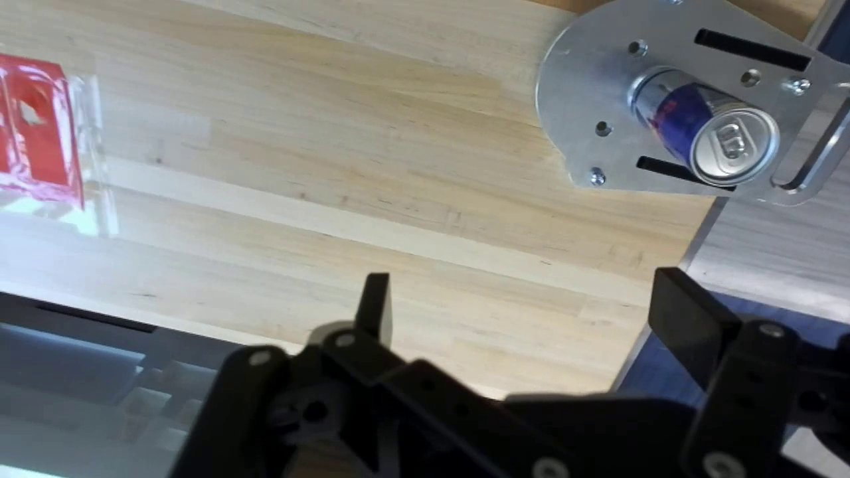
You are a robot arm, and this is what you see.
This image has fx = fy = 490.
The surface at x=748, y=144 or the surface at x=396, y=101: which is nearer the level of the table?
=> It's the surface at x=396, y=101.
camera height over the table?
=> The camera is at 46.2 cm.
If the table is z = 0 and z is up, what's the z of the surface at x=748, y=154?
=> It's 13.4 cm up.
